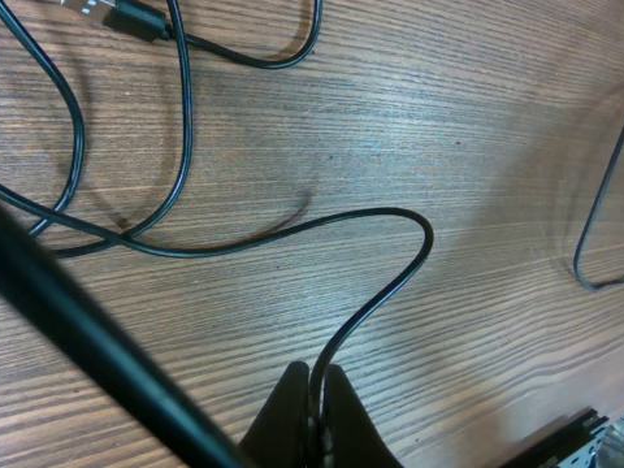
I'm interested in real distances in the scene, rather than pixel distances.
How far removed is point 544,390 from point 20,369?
1.456 ft

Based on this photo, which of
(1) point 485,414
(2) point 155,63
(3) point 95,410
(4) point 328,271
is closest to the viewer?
(2) point 155,63

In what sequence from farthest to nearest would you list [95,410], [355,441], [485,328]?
[485,328]
[95,410]
[355,441]

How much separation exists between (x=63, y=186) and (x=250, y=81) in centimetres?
8.2

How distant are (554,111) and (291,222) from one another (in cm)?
21.2

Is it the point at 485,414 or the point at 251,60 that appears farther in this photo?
the point at 485,414

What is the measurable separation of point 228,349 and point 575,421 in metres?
0.481

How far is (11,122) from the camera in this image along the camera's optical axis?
0.457 feet

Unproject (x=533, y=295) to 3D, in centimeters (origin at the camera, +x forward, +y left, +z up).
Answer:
(34.9, -18.6, -5.2)

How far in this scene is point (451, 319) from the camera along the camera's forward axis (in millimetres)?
298

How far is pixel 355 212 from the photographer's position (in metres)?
0.223

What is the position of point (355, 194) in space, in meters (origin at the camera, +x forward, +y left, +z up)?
(0.221, -0.023, 0.021)

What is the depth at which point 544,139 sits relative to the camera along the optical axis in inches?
11.46

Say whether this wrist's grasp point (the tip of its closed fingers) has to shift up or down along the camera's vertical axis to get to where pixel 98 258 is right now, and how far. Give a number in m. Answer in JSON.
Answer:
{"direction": "up", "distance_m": 0.025}

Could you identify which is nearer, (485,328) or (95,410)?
(95,410)

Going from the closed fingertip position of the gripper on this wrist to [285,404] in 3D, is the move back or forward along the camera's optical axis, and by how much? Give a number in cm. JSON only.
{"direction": "back", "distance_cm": 2.3}

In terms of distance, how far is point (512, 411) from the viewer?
39.6cm

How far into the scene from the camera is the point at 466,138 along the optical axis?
251 millimetres

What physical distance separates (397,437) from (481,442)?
12.6 centimetres

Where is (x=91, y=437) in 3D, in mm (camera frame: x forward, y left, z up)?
(186, 97, -90)

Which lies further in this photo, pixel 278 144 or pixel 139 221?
pixel 278 144

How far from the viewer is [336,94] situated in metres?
0.197

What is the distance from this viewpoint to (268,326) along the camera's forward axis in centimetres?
21.7

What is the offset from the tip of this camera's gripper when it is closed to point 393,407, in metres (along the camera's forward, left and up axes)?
(0.199, -0.056, -0.088)

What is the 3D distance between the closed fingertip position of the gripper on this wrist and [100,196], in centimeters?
11.4

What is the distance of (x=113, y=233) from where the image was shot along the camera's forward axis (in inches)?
6.44

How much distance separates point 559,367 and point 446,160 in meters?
0.302
